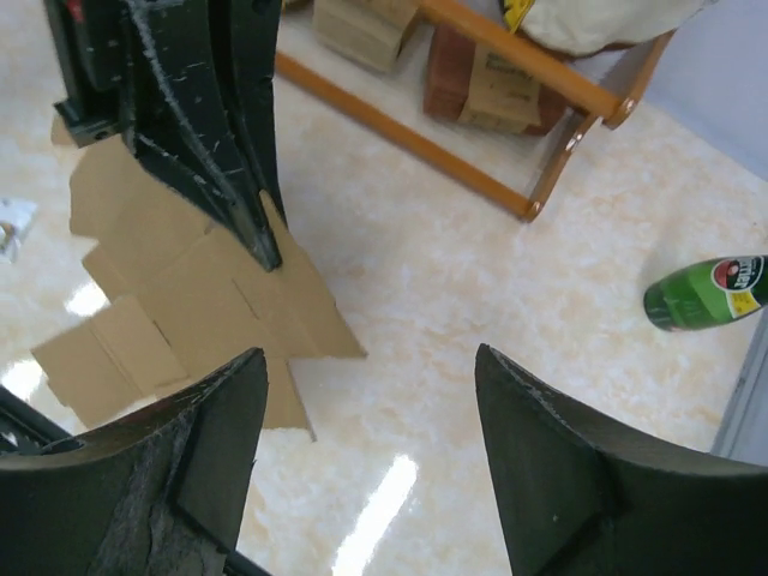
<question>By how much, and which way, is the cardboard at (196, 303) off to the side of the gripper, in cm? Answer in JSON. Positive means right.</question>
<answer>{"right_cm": -11.8}</answer>
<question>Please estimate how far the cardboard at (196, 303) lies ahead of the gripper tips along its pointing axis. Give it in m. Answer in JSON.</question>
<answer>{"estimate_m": 0.111}</answer>
